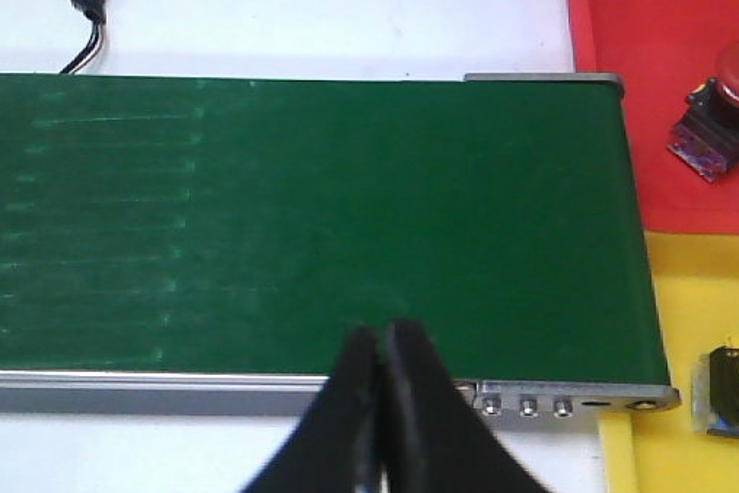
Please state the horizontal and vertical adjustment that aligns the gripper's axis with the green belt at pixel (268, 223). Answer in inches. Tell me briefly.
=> It's 2.1 inches to the left and 2.3 inches down.
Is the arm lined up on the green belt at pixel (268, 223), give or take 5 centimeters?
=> No.
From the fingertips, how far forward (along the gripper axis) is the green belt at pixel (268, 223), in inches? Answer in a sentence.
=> Projected onto the approach axis, the distance from the fingertips to the green belt at pixel (268, 223) comes to 7.7 inches.
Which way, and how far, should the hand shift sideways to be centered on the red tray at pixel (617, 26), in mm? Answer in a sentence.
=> The lateral move that lines the hand up with the red tray at pixel (617, 26) is 148 millimeters to the right.
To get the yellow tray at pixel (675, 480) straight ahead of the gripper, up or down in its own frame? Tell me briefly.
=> The gripper should go down.
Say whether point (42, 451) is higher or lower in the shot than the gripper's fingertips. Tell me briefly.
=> Point (42, 451) is lower in the shot.
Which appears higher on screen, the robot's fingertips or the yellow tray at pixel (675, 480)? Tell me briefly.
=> In the picture, the robot's fingertips appear higher than the yellow tray at pixel (675, 480).
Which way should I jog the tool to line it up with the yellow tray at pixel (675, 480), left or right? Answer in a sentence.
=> From the hand's current position, the yellow tray at pixel (675, 480) is to the right.
